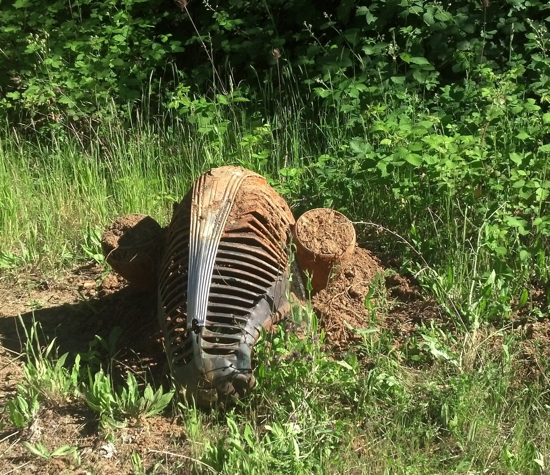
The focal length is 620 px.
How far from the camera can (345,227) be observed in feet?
10.9

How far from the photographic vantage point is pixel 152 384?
3061 millimetres

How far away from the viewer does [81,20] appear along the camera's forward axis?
19.4 ft

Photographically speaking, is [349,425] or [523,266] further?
[523,266]

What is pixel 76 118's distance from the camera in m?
5.37

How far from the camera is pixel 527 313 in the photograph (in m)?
3.28

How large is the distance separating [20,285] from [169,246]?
1.47 meters

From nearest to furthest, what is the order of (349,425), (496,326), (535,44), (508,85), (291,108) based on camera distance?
(349,425)
(496,326)
(508,85)
(535,44)
(291,108)

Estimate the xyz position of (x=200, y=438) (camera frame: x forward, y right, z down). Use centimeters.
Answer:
(269, -32, 87)

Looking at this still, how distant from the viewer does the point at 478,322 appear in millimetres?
3096

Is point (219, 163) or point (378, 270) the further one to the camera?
point (219, 163)

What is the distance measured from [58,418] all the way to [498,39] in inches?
173

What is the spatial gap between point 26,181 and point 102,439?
2.86 m

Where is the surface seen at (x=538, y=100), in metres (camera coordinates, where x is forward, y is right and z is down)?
(4.87, 2.06, -1.08)

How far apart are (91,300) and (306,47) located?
3048 mm

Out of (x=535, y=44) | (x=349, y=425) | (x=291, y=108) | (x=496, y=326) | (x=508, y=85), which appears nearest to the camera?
(x=349, y=425)

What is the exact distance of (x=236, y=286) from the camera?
9.85ft

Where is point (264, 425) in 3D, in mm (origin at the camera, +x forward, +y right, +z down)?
(2703, -47, 820)

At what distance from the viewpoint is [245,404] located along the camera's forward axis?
2809 millimetres

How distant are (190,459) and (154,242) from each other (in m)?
1.31

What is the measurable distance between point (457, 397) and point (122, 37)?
4.47 meters

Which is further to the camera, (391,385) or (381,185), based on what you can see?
(381,185)

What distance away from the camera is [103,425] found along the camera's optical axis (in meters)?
2.75
